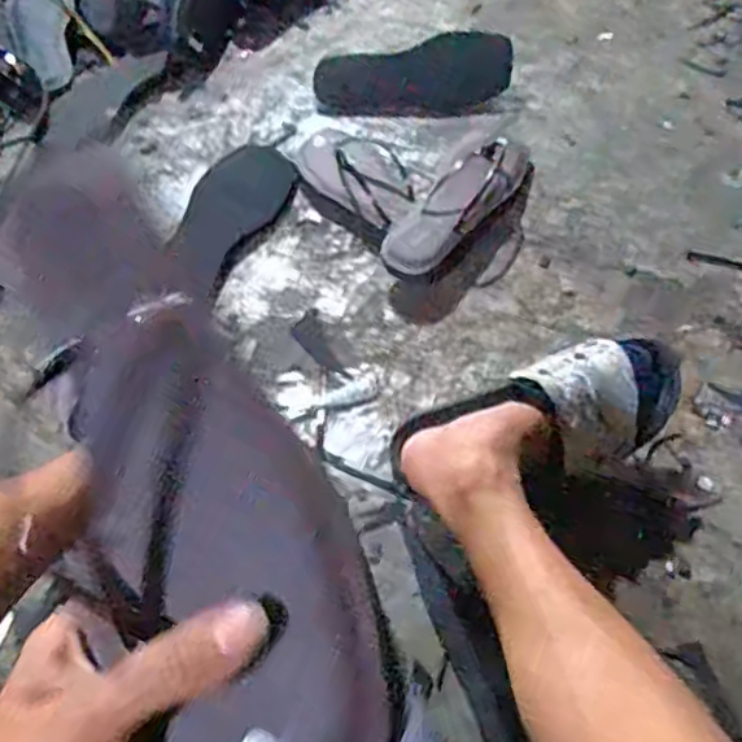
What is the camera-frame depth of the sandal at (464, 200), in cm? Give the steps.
Opposite edges: (390, 273), (520, 143)
Physical span parallel to the image plane ≈ 20.8 cm
Span in pixels = √((520 - 390)² + (273 - 143)²) = 184 px
Focal length ≈ 790 px
Distance from the camera = focal length × physical span / span in pixels = 790 × 20.8 / 184 = 89.3 cm
